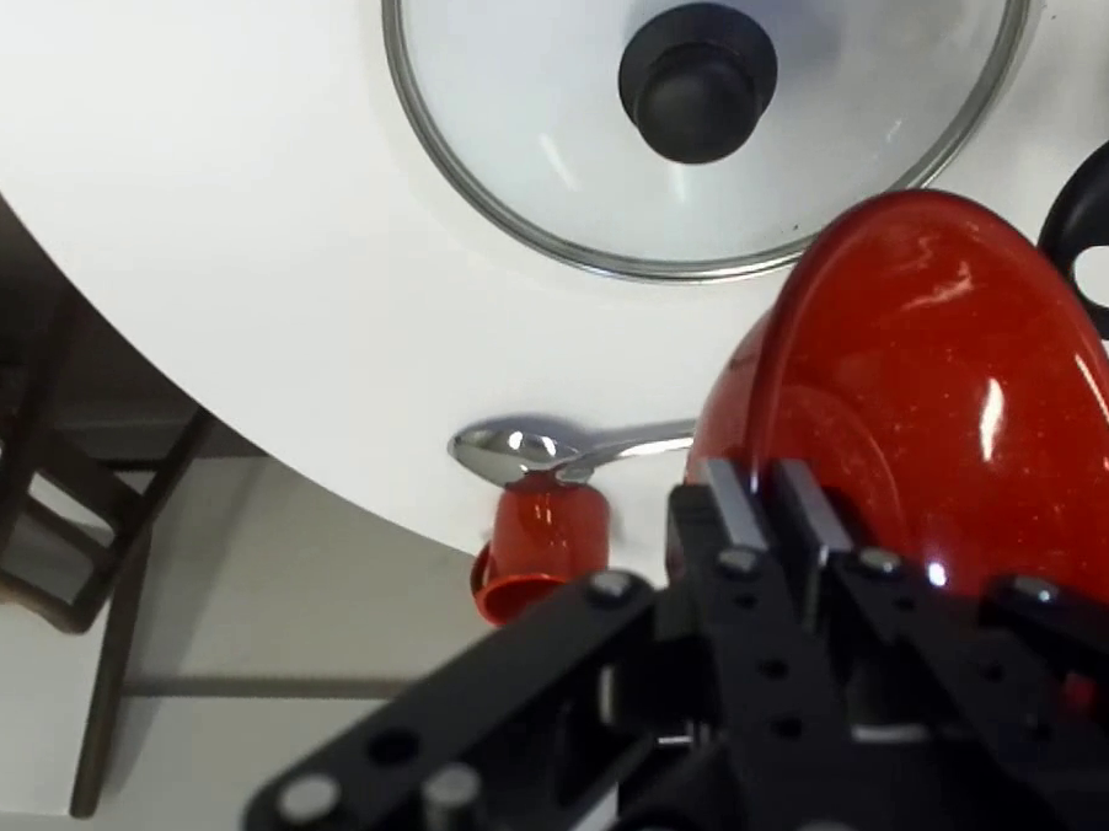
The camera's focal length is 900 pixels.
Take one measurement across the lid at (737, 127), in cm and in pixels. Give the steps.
True size ≈ 24.3 cm
Opposite edges: (414, 127), (973, 127)
Apparent size = 973 - 414 = 559 px
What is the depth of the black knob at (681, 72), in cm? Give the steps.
True size ≈ 5.4 cm
Opposite edges: (630, 43), (759, 117)
Apparent size = sqrt((759 - 630)^2 + (117 - 43)^2) = 149 px
Distance = focal length * true size / apparent size = 900 * 5.4 / 149 = 32.6 cm
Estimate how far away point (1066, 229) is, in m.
0.302
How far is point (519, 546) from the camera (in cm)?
58.7
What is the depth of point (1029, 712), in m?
0.092
